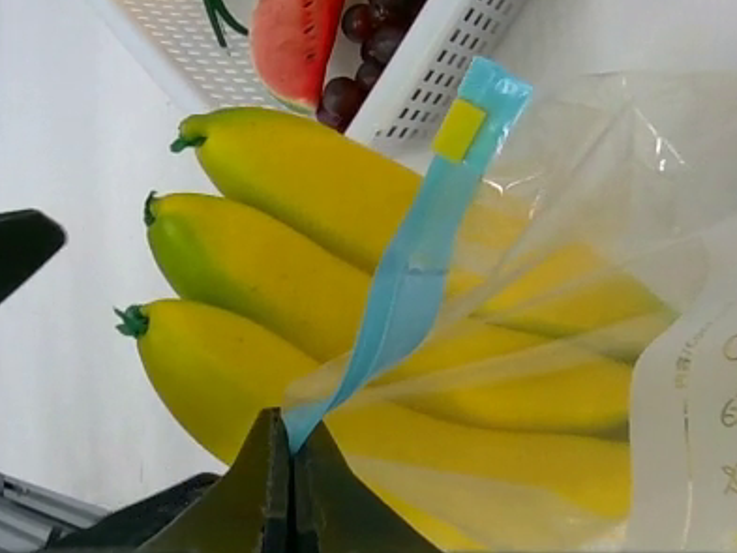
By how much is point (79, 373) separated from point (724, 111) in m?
0.545

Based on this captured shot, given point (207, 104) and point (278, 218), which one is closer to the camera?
point (278, 218)

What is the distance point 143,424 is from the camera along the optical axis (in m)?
0.584

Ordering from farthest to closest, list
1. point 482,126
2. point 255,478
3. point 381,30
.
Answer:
point 381,30, point 482,126, point 255,478

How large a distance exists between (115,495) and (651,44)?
0.521 m

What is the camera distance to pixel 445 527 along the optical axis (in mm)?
180

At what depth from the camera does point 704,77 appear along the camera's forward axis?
339 millimetres

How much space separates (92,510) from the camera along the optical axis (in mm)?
628

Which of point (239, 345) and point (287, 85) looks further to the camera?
point (287, 85)

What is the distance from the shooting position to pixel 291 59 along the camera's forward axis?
0.401 m

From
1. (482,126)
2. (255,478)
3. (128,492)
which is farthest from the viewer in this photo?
(128,492)

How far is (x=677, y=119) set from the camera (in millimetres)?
340

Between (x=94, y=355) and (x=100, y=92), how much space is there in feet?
0.761

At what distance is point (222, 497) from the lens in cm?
9.4

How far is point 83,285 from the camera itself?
2.121ft

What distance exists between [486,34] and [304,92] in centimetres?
9.5

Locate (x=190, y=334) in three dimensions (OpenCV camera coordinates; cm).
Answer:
(-4.4, 1.5, 18.0)

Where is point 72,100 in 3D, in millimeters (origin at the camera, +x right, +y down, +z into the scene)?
(-275, -163, 669)

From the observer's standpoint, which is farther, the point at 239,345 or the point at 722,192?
the point at 722,192

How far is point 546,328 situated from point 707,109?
17.7cm

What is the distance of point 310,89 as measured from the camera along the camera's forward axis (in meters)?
0.390

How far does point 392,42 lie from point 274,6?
8.8 centimetres

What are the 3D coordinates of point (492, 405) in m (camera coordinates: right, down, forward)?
(0.033, 0.035, 0.197)
